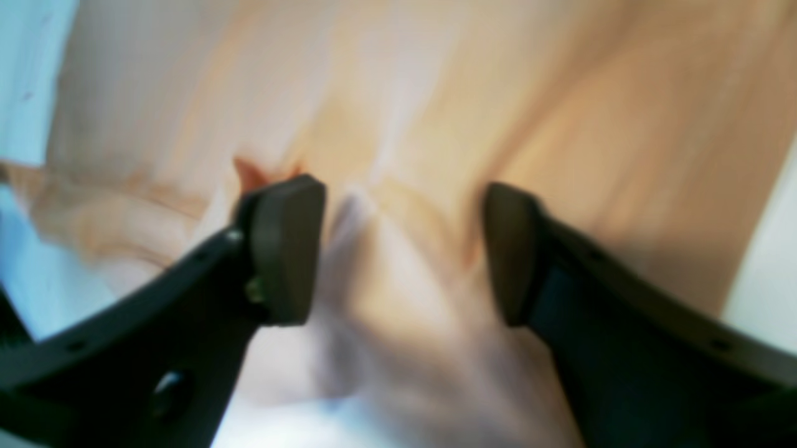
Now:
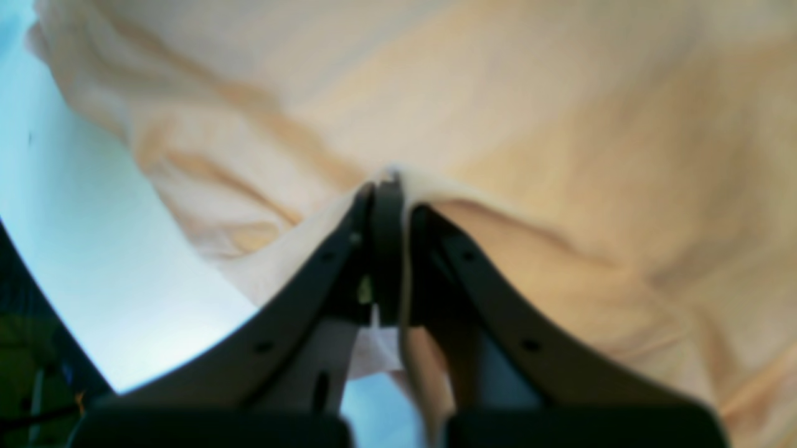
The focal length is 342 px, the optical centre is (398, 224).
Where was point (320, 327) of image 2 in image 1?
on the gripper
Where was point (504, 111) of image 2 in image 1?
[291, 57]
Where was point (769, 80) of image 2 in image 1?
out of view
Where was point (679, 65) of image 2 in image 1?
out of view
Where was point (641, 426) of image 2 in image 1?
on the gripper
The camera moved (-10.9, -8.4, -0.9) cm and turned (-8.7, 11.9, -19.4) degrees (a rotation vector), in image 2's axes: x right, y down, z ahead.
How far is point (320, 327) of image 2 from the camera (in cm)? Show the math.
Same point in image 1: it moves with the camera, so can't triangulate
Depth ≈ 6.8 cm
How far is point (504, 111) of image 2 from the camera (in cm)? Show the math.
Same point in image 1: (291, 57)
Lens distortion: small
Corrected for the turn = (291, 57) rotated by (8.7, -11.9, 19.4) degrees = (277, -75)
Disparity in x = 277 − 504 = -227 px
Pixels from centre = 277 − 398 = -121 px
Depth = (focal length × move right − pixels from centre × move ahead) ÷ disparity = (342 × (-10.9) − (-121) × (-0.9)) ÷ (-227) = (-3727.8 − 108.9) ÷ (-227) = -3836.7 ÷ (-227) = 16.9 cm
